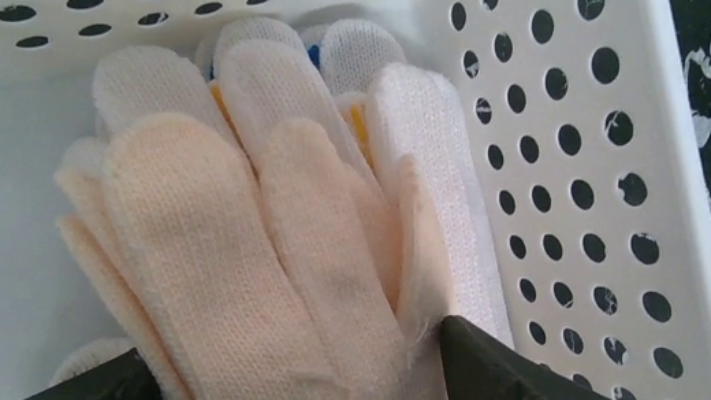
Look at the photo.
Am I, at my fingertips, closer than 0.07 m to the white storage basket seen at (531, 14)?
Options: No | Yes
No
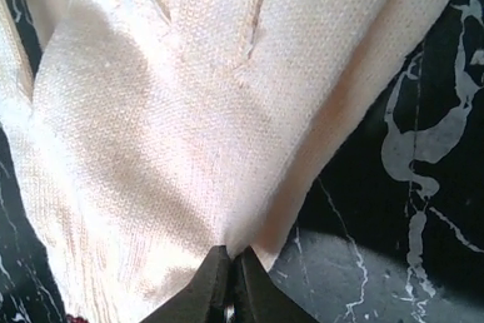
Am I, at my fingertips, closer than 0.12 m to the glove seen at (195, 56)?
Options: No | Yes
Yes
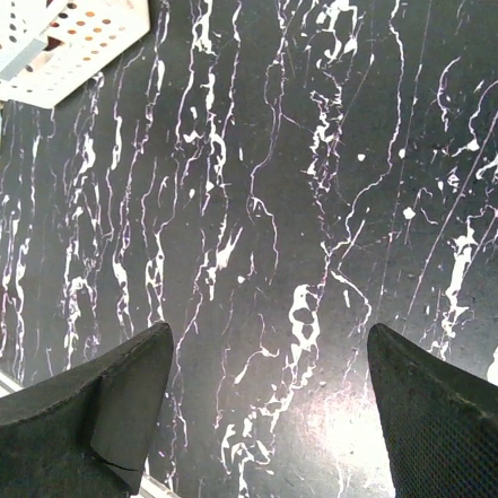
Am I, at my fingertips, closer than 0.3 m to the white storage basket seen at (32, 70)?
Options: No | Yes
No
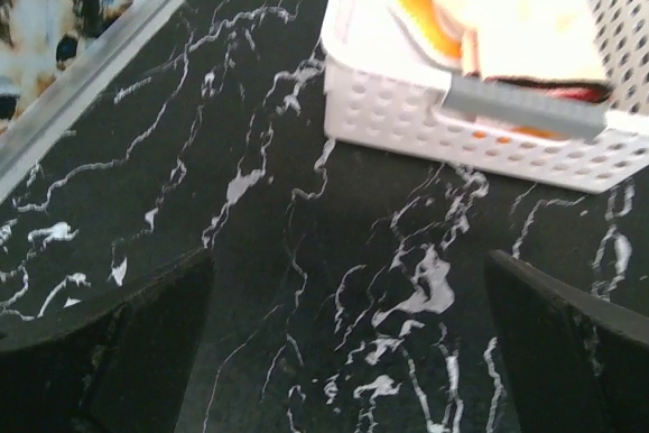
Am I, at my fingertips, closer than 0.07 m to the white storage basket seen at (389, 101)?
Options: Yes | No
No
